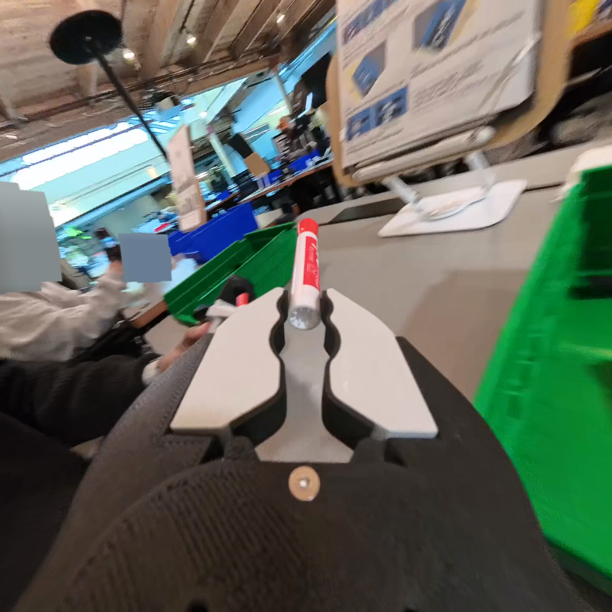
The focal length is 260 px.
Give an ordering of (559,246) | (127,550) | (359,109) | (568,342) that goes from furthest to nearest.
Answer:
(359,109) → (568,342) → (559,246) → (127,550)

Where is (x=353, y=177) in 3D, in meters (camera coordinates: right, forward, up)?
(0.092, 0.500, 0.250)

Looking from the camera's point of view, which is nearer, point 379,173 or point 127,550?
point 127,550

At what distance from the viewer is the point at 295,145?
283.6 centimetres

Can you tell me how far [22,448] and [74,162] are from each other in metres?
6.871

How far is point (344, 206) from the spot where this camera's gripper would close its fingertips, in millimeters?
832

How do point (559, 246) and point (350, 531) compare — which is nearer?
point (350, 531)

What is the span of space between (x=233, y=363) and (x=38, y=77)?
21.322 ft

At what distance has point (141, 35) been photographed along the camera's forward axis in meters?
4.265

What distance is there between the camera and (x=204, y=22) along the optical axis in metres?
4.673

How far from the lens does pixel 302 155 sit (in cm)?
285.8

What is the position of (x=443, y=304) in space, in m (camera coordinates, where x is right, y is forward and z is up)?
(0.174, 0.326, 0.002)

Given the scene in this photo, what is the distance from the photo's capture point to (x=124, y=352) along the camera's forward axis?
901mm

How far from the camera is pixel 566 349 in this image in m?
0.219

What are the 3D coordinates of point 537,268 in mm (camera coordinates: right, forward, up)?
(154, 170, 25)

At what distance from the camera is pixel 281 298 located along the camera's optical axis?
0.118 meters

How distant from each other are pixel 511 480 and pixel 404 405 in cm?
2.5

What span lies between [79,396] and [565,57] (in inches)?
27.92

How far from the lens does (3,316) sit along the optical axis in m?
0.814

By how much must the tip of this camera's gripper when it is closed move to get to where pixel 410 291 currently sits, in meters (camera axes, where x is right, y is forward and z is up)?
(0.153, 0.229, 0.014)

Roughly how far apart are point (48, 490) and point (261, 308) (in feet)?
1.164

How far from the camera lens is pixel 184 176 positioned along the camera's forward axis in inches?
51.08

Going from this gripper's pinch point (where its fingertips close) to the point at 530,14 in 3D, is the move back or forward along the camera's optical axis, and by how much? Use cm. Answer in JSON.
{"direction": "forward", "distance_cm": 13.3}

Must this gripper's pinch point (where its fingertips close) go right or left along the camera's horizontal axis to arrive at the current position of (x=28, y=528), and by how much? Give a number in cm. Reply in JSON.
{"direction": "left", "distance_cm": 24.9}

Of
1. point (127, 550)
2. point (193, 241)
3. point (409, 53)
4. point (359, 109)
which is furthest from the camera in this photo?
point (193, 241)

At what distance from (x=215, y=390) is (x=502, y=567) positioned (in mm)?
68

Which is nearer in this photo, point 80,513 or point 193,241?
point 80,513
